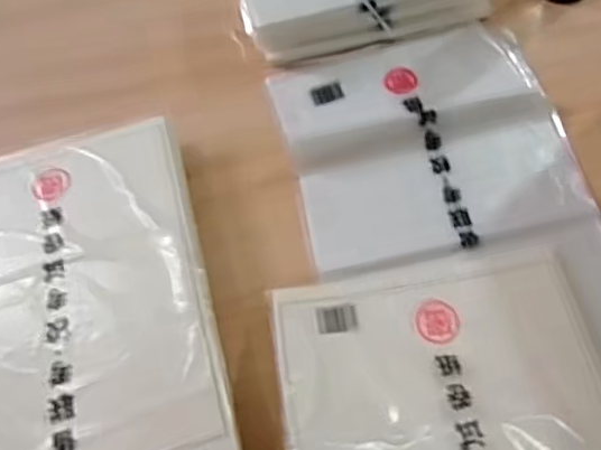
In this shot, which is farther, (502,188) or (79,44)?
(79,44)

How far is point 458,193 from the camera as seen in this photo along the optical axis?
27.39 inches

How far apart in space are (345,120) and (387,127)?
0.048 metres

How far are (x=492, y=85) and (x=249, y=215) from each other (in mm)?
312

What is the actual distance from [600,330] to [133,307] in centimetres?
40.2

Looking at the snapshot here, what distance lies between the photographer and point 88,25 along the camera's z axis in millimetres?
977

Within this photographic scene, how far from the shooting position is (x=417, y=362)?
59.2 centimetres

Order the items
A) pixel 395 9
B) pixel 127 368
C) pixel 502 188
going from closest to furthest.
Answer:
pixel 127 368 < pixel 502 188 < pixel 395 9

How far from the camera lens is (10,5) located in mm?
941

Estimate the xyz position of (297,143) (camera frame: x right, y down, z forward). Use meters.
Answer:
(-0.002, -0.092, 0.757)

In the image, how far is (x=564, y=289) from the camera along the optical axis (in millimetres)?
611

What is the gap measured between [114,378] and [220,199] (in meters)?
0.206

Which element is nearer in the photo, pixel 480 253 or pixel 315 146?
pixel 480 253

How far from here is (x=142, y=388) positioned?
592 millimetres

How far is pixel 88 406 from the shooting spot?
59.4 centimetres

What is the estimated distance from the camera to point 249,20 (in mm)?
802

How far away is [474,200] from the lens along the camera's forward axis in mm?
687

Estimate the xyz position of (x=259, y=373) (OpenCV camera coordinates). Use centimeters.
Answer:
(-3.3, 12.3, 62.8)

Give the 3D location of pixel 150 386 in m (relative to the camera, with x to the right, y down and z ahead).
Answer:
(-0.117, 0.124, 0.591)

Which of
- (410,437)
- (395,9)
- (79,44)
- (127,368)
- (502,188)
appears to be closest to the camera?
(410,437)

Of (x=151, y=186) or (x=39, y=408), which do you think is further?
(x=151, y=186)

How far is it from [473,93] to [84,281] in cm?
44.8

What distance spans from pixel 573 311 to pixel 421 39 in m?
0.376
